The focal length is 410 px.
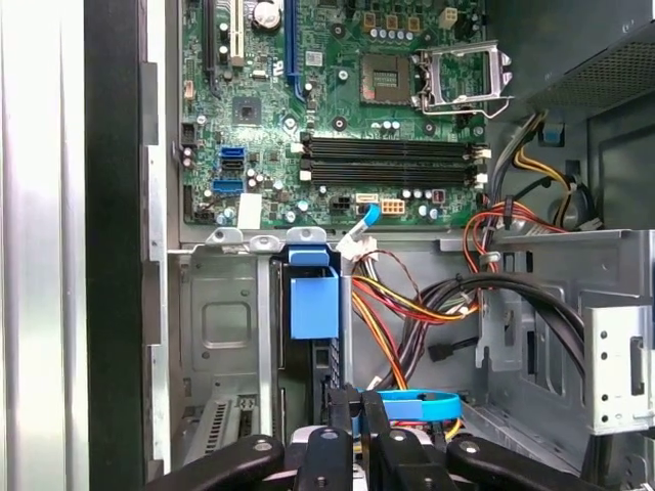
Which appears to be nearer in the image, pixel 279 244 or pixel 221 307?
pixel 279 244

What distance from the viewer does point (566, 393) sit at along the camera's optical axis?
9.87 inches

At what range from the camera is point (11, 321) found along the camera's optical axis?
0.978 ft

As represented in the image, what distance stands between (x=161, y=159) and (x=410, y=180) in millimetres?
212

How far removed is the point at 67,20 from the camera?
1.003ft

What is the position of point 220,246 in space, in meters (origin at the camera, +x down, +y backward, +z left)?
(-0.002, -0.177, 0.047)

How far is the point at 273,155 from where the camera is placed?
0.307 meters

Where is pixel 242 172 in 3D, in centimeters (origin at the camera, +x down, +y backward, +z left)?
(-5.9, -30.5, 6.4)

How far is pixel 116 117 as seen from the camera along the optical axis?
0.480 feet

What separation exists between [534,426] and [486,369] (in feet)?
0.226

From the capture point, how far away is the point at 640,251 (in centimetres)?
19.9

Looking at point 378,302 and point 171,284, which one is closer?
point 171,284

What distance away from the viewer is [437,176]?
1.067ft

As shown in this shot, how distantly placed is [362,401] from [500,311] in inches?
7.26

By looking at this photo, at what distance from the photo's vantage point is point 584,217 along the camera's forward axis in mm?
355

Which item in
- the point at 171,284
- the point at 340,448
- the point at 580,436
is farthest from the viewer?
the point at 171,284

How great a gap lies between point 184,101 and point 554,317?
292 millimetres

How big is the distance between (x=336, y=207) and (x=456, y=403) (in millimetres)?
172

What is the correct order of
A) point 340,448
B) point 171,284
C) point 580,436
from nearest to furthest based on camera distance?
point 340,448, point 580,436, point 171,284

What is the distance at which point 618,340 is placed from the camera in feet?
0.626

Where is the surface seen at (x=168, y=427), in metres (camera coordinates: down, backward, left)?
(0.068, -0.155, 0.061)

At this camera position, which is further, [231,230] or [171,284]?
[171,284]

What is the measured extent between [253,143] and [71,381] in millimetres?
228
